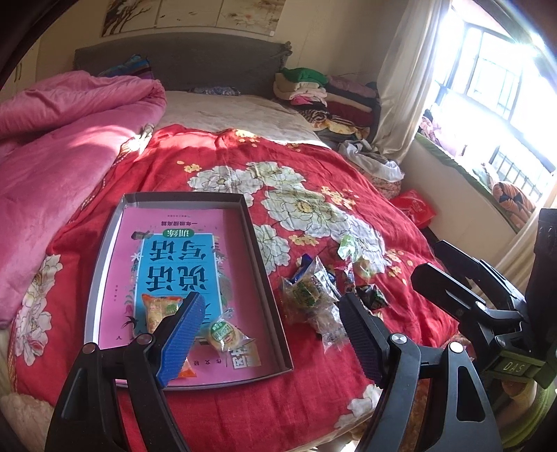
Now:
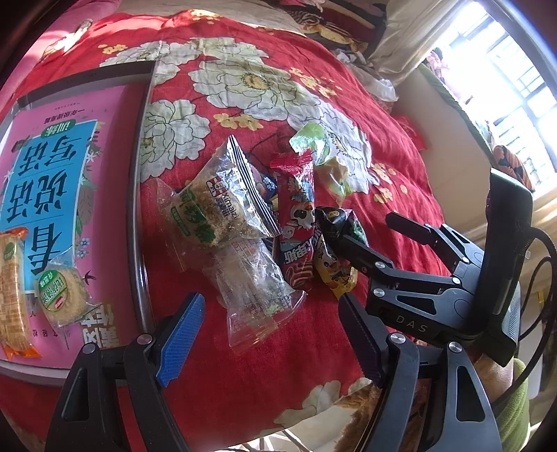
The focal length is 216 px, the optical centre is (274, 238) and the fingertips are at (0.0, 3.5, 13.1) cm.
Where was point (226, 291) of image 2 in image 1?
[321, 327]
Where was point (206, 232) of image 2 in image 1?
[310, 301]
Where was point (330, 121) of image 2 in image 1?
[355, 229]
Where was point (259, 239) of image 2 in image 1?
[333, 302]
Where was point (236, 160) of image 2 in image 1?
[320, 267]
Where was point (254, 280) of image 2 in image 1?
[334, 319]
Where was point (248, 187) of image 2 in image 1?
[326, 279]
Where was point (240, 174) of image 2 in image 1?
[323, 273]
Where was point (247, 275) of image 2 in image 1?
[331, 318]
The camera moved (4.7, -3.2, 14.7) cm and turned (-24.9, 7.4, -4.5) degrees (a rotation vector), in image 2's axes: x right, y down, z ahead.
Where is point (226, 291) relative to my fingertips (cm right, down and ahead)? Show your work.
Match in image 1: (321, 327)
Lens distortion: too large to triangulate
Depth ~ 11.7 cm
Right of the camera ~ -2.7 cm
Down from the camera ~ 3.0 cm
Offset = (right, down, depth) - fingertips = (-2.7, 3.0, 11.7) - (0.0, 3.5, 13.1) = (-2.7, -0.5, -1.4) cm
Would the fingertips close on that exact spot? maybe
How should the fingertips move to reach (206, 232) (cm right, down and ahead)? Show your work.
Match in image 1: (310, 301)
Lens distortion: too large to triangulate
Depth ~ 11.6 cm
Right of the camera = (x - centre x) * depth / focal length = (206 - 274) * 11.6 / 216 = -3.7 cm
Down from the camera = (y - centre y) * depth / focal length = (232 - 238) * 11.6 / 216 = -0.3 cm
Offset = (right, down, depth) - fingertips = (-3.7, -0.3, 11.6) - (0.0, 3.5, 13.1) = (-3.7, -3.8, -1.5) cm
Would the fingertips close on that exact spot? no
